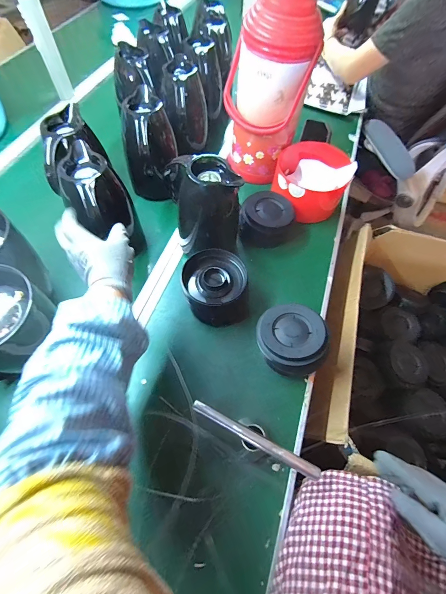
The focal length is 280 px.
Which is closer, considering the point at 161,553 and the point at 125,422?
the point at 125,422

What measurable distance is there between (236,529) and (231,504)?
30 millimetres

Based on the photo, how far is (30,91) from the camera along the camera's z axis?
0.84 metres

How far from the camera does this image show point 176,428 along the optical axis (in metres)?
0.47

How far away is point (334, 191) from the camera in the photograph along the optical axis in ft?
2.29

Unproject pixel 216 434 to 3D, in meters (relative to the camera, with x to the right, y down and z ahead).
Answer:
(-0.010, 0.233, 0.474)

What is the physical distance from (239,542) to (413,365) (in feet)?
2.06

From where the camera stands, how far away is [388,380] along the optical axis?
2.405 feet

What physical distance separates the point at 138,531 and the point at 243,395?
0.807 ft

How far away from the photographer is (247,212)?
61.9 centimetres

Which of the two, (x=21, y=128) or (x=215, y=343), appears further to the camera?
(x=21, y=128)

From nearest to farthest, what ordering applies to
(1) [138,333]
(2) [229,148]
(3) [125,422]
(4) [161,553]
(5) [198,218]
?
(3) [125,422] < (1) [138,333] < (4) [161,553] < (5) [198,218] < (2) [229,148]

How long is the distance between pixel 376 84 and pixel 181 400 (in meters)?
1.25

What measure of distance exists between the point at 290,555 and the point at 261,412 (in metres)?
0.19

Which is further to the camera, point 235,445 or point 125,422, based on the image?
point 235,445

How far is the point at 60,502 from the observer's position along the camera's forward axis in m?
0.21

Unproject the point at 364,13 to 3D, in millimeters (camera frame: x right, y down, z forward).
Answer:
(526, -1058, 1043)

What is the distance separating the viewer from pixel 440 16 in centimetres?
74.1

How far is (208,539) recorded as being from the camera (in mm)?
407

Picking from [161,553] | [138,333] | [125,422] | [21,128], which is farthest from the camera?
[21,128]

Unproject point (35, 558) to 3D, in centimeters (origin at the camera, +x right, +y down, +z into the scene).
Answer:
(-12.0, 16.8, 18.0)

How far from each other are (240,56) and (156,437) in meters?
0.74

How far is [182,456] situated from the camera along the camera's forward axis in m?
0.46
